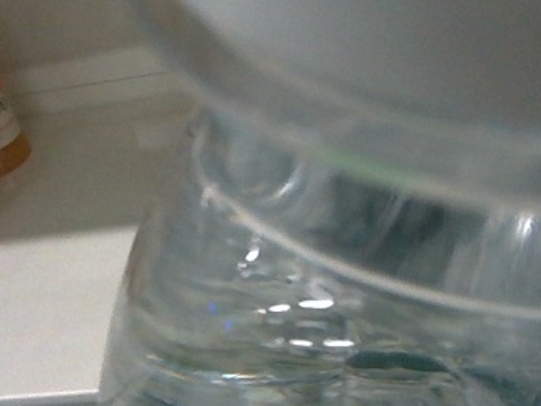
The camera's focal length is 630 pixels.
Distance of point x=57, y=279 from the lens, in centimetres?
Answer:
40.8 centimetres
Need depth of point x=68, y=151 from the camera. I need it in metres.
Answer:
0.542 metres
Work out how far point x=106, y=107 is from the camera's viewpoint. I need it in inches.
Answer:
23.5 inches
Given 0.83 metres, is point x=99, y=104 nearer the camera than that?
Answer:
Yes
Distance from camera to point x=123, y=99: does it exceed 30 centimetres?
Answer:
Yes
